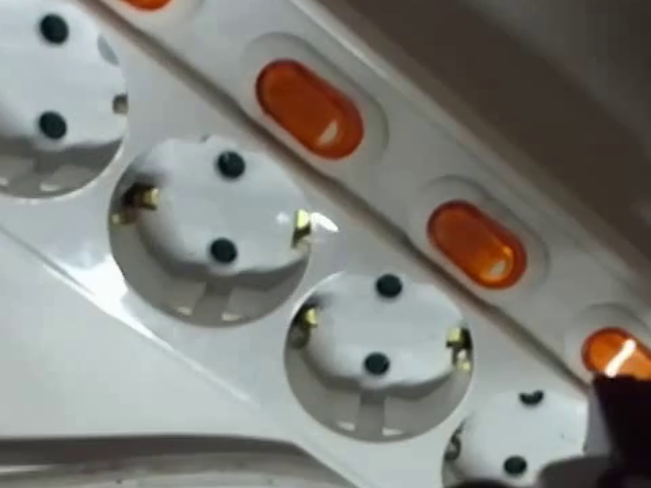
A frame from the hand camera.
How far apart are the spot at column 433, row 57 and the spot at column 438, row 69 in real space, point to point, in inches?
0.1 inches
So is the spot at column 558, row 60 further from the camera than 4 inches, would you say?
yes
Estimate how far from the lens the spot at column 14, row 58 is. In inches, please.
8.3 inches
